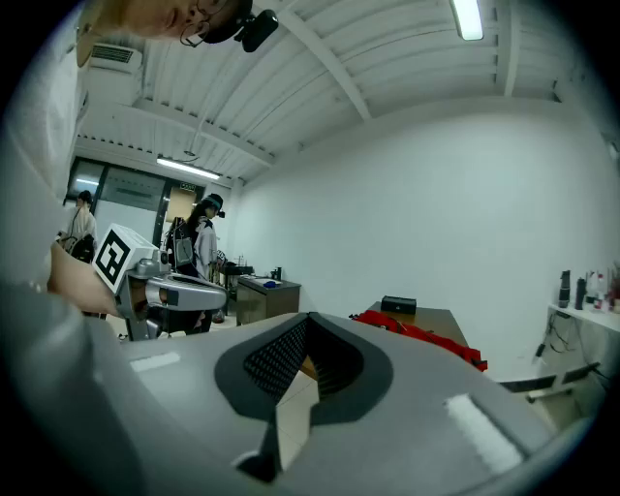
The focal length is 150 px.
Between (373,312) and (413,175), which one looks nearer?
(373,312)

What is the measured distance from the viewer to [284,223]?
206.7cm

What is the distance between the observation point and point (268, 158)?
2.387 metres

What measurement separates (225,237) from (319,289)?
2.841 m

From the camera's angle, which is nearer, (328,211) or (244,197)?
(328,211)

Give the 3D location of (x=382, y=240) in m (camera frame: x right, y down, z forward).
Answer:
(0.615, -0.035, 1.198)

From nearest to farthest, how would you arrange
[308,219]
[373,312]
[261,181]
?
[373,312], [308,219], [261,181]

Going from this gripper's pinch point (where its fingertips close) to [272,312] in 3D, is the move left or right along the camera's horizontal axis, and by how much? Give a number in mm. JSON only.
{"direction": "left", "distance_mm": 395}

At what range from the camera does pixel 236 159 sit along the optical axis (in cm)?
257.6

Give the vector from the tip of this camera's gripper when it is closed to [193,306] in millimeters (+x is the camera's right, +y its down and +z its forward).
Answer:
(-143, 26, 42)

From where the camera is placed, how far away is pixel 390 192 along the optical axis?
117.1cm

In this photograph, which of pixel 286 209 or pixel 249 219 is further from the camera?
pixel 249 219

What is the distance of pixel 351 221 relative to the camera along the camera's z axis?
140.9 centimetres

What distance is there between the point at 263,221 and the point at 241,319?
157.4 centimetres

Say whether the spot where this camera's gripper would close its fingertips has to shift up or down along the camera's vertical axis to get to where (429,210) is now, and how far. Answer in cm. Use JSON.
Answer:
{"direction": "up", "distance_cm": 32.1}

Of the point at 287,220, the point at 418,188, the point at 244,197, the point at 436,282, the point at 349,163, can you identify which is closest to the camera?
the point at 436,282

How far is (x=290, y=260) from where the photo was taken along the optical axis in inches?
75.55

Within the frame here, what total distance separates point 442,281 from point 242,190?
3951 mm

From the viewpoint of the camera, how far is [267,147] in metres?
2.215

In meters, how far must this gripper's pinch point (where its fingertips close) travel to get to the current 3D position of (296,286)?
1.668

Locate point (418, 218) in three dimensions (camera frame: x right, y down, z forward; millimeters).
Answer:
(862, -210, 1011)

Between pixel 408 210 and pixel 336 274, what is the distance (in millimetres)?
889

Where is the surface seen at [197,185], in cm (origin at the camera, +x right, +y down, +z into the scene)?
(-287.5, -149.5, 300.6)

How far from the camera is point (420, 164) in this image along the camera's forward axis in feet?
3.275

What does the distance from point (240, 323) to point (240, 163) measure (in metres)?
3.007

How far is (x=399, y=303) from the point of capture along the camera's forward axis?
0.872 m

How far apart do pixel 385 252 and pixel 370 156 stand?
38.68 inches
